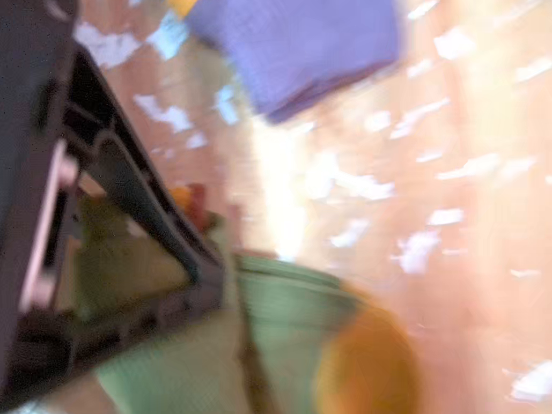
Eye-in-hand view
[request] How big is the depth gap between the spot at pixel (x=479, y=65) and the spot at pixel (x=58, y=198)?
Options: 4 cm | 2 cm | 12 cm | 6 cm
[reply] 12 cm
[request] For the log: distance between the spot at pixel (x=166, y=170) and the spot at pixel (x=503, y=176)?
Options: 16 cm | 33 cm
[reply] 16 cm
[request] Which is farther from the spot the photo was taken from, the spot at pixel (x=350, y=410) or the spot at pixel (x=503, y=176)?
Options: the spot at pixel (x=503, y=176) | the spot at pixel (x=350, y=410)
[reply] the spot at pixel (x=503, y=176)
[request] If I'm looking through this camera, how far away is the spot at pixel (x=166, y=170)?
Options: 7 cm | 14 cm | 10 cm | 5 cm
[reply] 14 cm
